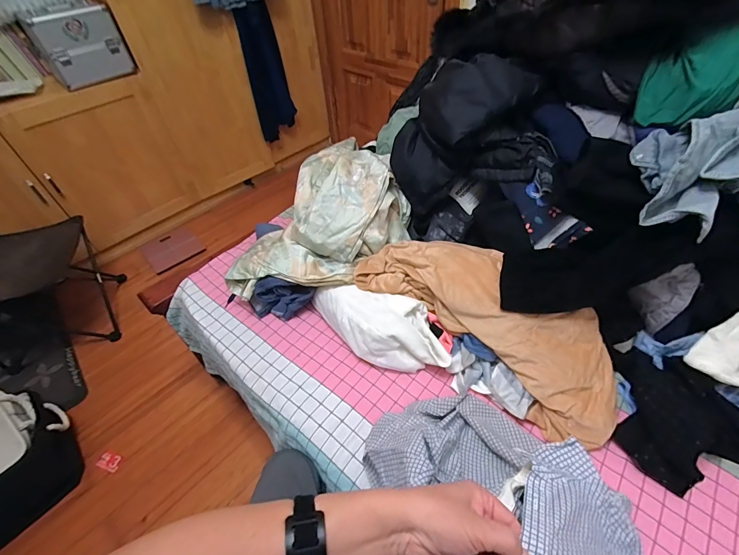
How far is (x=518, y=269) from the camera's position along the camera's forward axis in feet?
2.307

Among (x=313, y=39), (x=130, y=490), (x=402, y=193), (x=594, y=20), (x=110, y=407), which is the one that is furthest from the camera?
(x=313, y=39)

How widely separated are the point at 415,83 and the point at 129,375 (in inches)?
58.34

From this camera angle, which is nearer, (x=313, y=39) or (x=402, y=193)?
(x=402, y=193)

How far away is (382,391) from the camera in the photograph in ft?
2.426

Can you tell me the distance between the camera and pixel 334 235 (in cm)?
85.8

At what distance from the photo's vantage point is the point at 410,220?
930 millimetres

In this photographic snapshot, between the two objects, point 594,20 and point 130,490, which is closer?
point 594,20

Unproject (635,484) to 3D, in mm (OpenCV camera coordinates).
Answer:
(449, 350, 604)

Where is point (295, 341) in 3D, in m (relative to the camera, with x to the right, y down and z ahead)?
(-0.173, 0.150, 0.832)

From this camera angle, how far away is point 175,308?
3.219ft

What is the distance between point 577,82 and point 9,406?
1.772 m

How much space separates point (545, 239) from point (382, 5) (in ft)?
5.417

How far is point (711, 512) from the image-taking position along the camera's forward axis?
1.877 feet

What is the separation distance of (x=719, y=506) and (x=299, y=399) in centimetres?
73.7

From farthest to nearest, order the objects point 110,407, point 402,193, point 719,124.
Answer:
point 110,407 → point 402,193 → point 719,124

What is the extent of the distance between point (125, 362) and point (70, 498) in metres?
0.476

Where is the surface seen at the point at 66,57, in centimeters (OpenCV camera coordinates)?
(-115.9, -83.9, 136.6)

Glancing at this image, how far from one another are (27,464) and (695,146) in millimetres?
1718

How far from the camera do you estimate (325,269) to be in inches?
33.62

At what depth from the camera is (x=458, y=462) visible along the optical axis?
1.869ft

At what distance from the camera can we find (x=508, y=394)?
0.687 meters

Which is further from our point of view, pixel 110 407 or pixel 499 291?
pixel 110 407
